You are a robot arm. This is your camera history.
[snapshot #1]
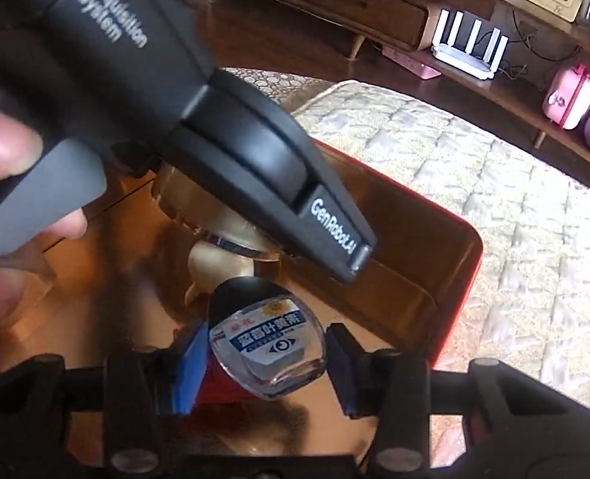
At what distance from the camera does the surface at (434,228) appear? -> ~21.5 centimeters
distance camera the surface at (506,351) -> ~23.0 centimeters
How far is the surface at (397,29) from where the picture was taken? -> ~144.2 centimeters
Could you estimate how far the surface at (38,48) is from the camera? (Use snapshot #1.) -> ~6.0 centimeters
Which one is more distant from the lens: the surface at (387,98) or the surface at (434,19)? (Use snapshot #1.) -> the surface at (434,19)
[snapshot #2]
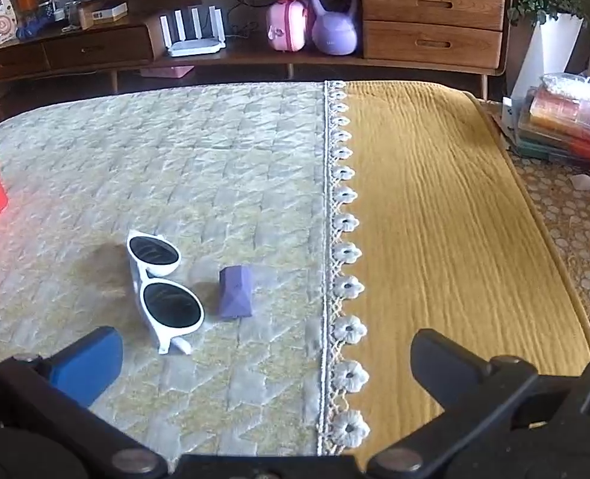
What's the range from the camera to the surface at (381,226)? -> ~34.7 centimeters
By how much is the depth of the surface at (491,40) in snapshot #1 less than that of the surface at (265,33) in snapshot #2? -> 34.0 centimeters
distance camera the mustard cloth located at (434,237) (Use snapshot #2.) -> ~33.5 centimeters
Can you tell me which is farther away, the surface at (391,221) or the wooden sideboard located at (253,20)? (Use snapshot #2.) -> the wooden sideboard located at (253,20)
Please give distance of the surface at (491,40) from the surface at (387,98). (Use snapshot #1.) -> ~131.4 centimeters
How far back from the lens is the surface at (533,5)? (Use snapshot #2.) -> ~118.7 centimeters
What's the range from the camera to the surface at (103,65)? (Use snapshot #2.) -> ~169.6 centimeters
